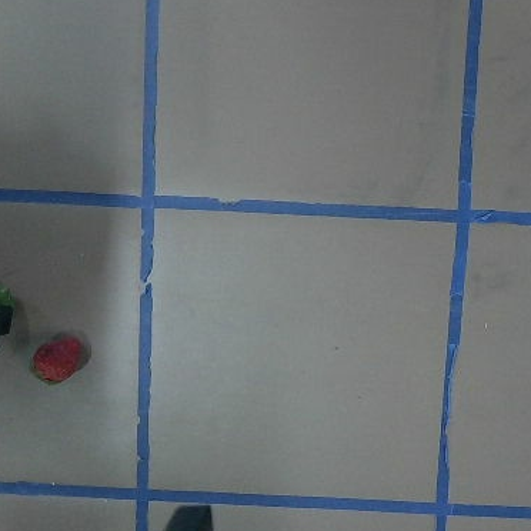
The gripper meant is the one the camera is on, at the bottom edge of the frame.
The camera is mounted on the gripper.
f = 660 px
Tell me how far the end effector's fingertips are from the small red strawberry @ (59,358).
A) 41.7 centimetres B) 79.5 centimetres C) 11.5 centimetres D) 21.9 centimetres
A
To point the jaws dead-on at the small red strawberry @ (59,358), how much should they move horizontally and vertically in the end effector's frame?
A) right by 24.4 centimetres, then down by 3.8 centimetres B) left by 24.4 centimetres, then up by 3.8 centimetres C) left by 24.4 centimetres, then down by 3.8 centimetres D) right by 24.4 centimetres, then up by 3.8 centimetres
C
